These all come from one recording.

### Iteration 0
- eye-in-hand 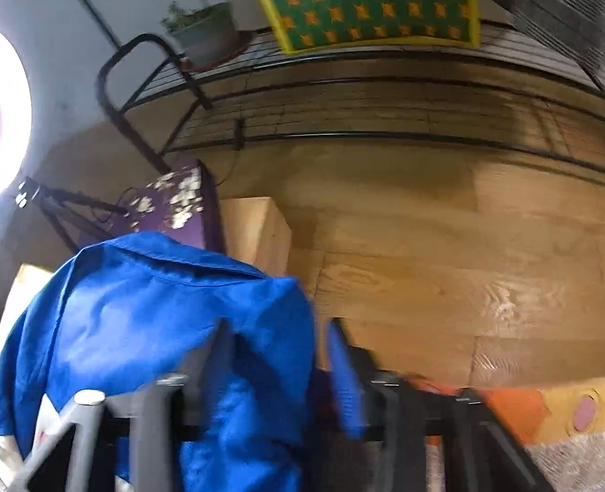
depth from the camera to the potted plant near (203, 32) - 469 mm

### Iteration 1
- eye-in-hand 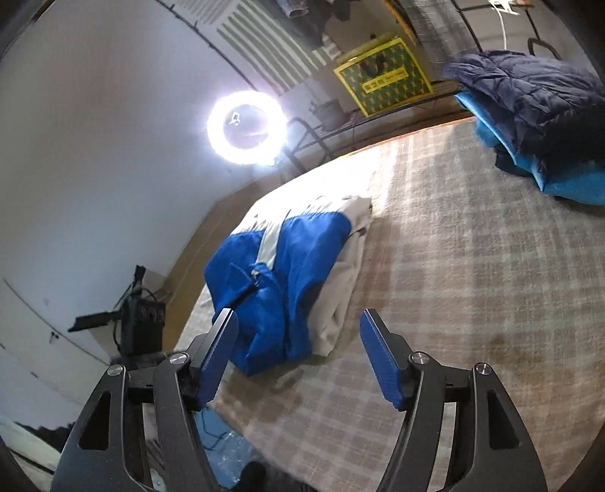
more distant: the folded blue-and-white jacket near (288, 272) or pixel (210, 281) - Pixel (210, 281)
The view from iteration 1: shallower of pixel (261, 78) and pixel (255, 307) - Pixel (255, 307)
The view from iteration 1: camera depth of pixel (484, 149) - 259 mm
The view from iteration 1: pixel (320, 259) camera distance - 290 mm
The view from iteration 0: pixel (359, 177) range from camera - 566 mm
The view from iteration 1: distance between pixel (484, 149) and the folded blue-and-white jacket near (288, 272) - 372 mm
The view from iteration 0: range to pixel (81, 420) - 49 mm
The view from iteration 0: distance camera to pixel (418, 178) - 527 mm
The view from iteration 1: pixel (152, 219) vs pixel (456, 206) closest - Pixel (456, 206)
